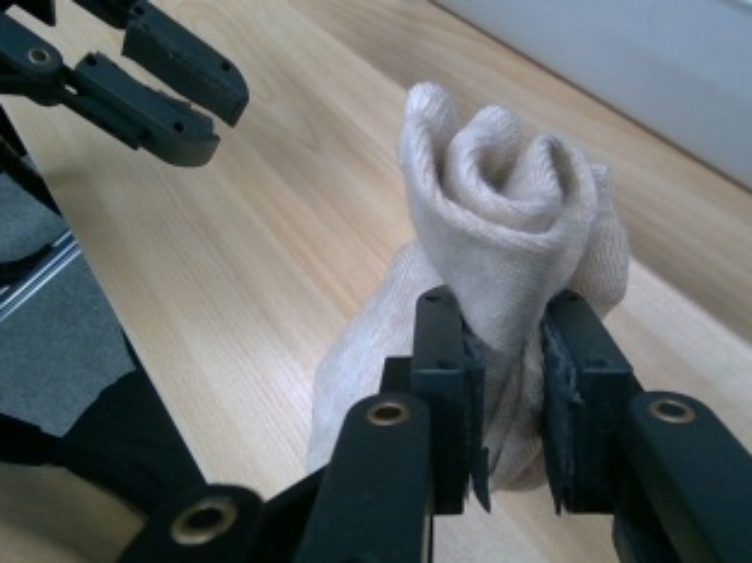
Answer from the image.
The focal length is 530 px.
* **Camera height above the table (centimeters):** 18.3
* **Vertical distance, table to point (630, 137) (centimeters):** 0.0
